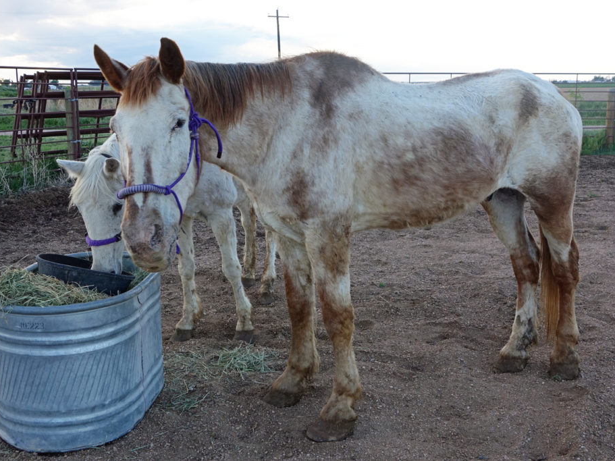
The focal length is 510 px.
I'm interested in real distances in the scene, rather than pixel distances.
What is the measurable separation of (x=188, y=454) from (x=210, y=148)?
158 cm

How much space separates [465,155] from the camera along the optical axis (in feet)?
9.87

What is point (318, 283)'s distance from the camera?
274cm

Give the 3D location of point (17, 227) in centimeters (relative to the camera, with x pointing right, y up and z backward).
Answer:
(-405, 4, -708)

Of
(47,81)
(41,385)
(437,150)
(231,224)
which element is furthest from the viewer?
(47,81)

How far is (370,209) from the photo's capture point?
2.92m

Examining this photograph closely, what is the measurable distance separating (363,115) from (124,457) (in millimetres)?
2181

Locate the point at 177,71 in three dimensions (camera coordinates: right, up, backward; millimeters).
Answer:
(-558, 683, -2190)

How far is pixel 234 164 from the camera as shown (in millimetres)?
2650

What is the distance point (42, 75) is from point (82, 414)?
959 cm

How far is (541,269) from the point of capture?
11.9 feet

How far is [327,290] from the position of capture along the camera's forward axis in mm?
2739

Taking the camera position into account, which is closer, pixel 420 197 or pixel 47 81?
pixel 420 197

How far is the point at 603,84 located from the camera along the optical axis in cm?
1597

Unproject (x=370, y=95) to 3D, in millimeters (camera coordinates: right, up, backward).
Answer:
(356, 757, -2862)

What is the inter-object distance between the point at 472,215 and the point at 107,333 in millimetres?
6428

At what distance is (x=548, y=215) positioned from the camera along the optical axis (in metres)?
3.37

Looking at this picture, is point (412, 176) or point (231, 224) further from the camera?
point (231, 224)

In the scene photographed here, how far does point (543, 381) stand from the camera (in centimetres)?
338

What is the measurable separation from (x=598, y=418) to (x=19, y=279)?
3228 millimetres

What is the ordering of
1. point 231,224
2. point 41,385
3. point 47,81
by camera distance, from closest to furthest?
point 41,385 → point 231,224 → point 47,81

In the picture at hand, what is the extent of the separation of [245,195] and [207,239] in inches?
79.0
